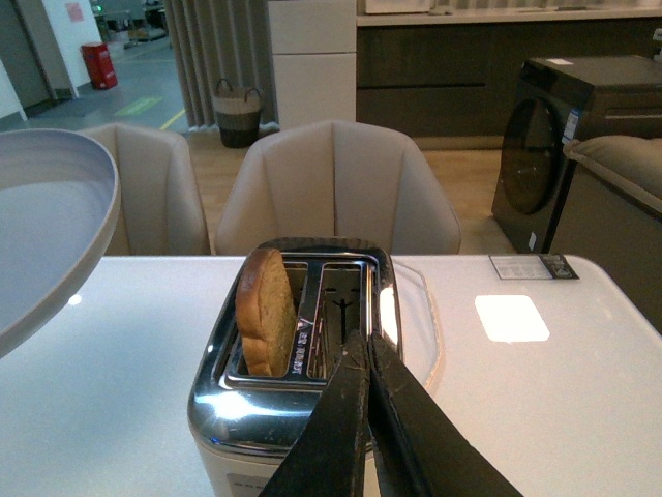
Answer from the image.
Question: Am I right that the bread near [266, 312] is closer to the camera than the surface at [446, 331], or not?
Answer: yep

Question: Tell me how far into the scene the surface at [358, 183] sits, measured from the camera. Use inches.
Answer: Estimated at 35.9 in.

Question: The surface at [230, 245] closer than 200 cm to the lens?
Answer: yep

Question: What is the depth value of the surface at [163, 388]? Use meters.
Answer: Roughly 0.522 m.

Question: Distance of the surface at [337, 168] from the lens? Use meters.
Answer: Its depth is about 0.918 m.

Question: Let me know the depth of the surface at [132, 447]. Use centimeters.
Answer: Depth: 45.6 cm.

